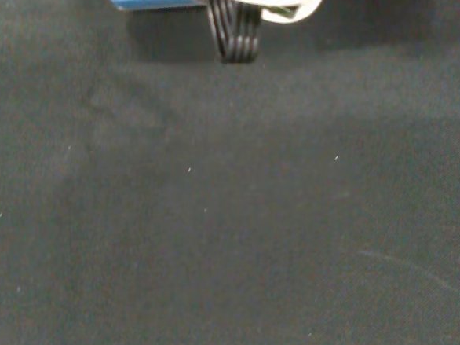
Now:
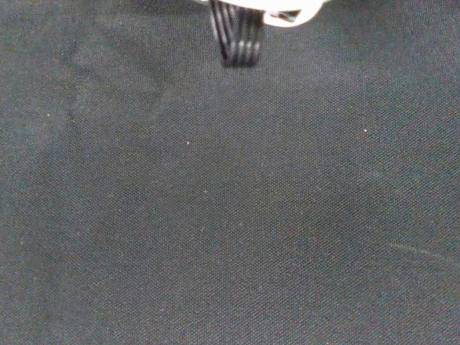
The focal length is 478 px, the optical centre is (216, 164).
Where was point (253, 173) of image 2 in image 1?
[245, 194]
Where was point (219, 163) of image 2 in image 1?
[216, 186]
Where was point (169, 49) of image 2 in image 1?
[171, 92]
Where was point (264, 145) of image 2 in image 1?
[253, 171]
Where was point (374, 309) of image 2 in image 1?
[347, 305]
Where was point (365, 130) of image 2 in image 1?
[336, 158]
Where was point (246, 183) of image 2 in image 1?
[239, 203]
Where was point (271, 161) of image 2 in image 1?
[259, 184]
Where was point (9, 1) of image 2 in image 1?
[33, 51]
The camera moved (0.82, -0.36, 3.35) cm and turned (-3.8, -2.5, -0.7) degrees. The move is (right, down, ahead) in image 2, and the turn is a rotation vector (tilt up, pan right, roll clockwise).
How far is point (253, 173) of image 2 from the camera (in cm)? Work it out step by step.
Same point in image 1: (245, 194)
Lens distortion: small
Corrected for the turn = (245, 194) rotated by (3.8, 2.5, 0.7) degrees = (266, 163)
Shift in x = 266 − 253 = 13 px
Pixels from centre = 266 − 216 = 50 px
Depth = (focal length × move right − pixels from centre × move ahead) / shift = (478 × 0.82 − 50 × 3.35) / 13 = (391.96 − 167.5) / 13 = 224.46 / 13 = 17.3 cm
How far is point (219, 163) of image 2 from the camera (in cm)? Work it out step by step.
Same point in image 1: (216, 186)
Lens distortion: small
Corrected for the turn = (216, 186) rotated by (3.8, 2.5, 0.7) degrees = (237, 154)
Shift in x = 237 − 219 = 18 px
Pixels from centre = 237 − 216 = 21 px
Depth = (focal length × move right − pixels from centre × move ahead) / shift = (478 × 0.82 − 21 × 3.35) / 18 = (391.96 − 70.35) / 18 = 321.61 / 18 = 17.9 cm
